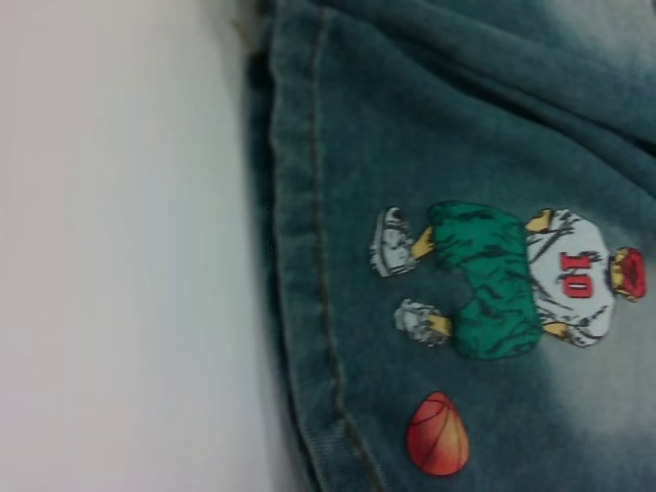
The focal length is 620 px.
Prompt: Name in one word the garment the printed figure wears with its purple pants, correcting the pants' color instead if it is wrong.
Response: Green

Prompt: Estimate the distance from the camera to the spot at pixel (228, 281). (Unit: inches)
Response: 7.0 inches.

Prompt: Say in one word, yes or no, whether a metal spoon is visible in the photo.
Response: No

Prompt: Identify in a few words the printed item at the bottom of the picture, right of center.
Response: A basketball

